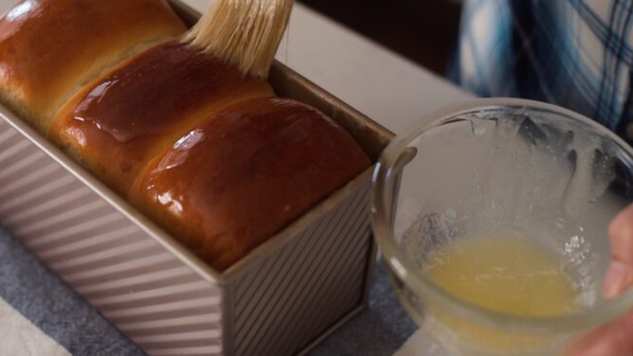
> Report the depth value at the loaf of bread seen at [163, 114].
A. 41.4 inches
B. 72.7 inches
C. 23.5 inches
C.
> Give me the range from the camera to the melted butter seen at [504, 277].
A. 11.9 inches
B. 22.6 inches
B.
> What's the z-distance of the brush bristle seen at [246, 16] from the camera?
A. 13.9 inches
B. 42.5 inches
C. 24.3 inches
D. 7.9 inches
C.
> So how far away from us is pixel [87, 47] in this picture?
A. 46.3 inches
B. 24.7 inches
B.
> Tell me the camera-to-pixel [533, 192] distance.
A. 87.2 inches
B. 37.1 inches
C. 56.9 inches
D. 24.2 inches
D.
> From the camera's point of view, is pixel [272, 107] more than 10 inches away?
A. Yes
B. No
A.
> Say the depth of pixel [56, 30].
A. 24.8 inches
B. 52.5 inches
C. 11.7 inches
A.
